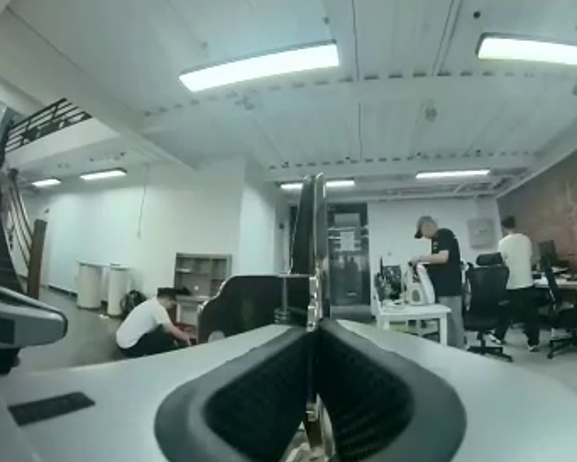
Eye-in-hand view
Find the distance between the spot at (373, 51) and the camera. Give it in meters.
1.746 m
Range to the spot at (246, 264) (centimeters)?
384.4 cm
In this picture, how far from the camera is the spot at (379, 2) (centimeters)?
127.2 cm
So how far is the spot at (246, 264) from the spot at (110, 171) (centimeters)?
273.5 cm
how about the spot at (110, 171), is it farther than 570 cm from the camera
Nope
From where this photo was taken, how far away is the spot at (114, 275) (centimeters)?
367.0 cm
